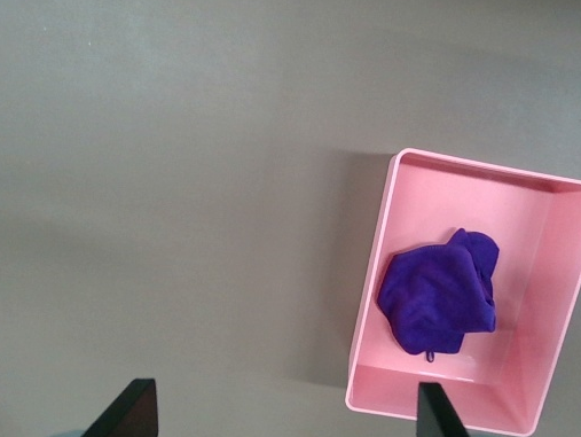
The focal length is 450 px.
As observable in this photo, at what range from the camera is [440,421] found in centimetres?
11.7

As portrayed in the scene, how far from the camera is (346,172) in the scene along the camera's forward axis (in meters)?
0.580

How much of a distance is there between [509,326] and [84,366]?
614mm

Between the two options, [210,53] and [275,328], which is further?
[275,328]

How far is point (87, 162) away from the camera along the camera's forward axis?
602 mm

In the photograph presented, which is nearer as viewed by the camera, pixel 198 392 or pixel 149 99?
pixel 149 99

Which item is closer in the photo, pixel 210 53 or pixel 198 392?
pixel 210 53

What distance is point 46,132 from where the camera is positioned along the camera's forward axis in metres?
0.600

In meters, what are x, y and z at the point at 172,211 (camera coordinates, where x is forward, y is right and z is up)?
(0.606, -0.157, 0.009)

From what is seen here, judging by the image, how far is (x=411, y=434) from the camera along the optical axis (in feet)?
2.105

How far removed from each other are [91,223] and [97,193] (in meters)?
0.043

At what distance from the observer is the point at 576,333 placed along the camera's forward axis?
0.595 metres

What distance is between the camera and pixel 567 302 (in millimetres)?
488

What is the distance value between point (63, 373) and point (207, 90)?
0.460m

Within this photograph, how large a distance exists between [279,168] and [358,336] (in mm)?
237

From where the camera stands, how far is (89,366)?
0.658 meters

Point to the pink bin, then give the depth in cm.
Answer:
(370,287), 50.7 cm

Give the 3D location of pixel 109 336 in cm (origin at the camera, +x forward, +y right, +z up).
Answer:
(64.7, -25.8, -16.9)

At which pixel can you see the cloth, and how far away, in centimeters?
(439,291), 55.9 centimeters
